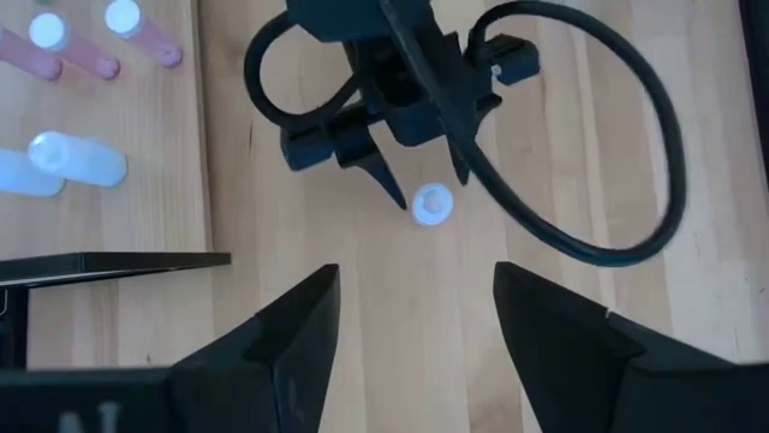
Relative to the end effector, the small white-capped medicine bottle @ (25, 181) falls on the left.
The along-axis distance from the fingertips to the small white-capped medicine bottle @ (25, 181) works out to 0.204 m.
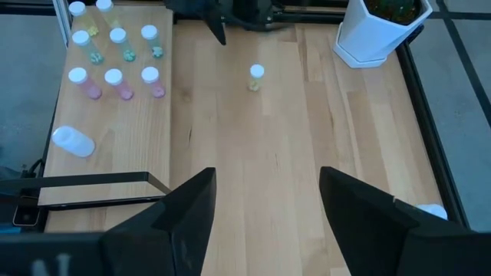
Relative to the end effector, the round cap @ (113, 76) falls on the left.
The along-axis distance from the fingertips to the round cap @ (113, 76) works out to 0.304 m.
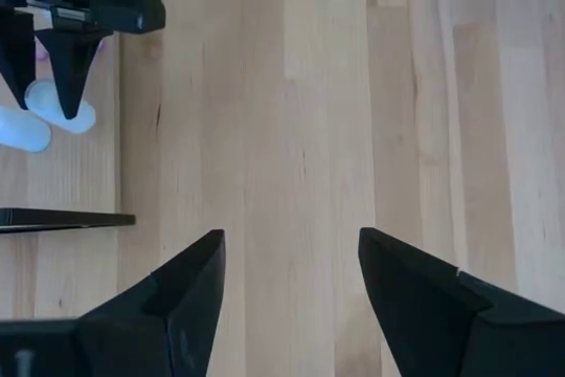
Relative to the end effector, the small white-capped medicine bottle @ (41, 97) falls on the left.
The along-axis distance from the fingertips to the small white-capped medicine bottle @ (41, 97) works out to 0.181 m.
